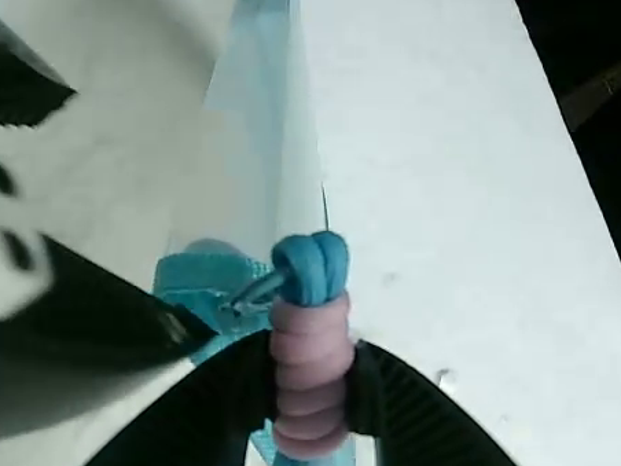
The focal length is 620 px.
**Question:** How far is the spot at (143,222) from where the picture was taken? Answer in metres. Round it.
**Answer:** Approximately 0.32 metres

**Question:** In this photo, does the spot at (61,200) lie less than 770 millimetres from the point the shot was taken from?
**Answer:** Yep

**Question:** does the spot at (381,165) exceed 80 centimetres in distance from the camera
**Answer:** Nope

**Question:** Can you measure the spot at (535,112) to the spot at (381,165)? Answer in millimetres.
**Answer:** Approximately 132 millimetres

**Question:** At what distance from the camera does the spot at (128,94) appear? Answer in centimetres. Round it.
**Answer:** Approximately 34 centimetres

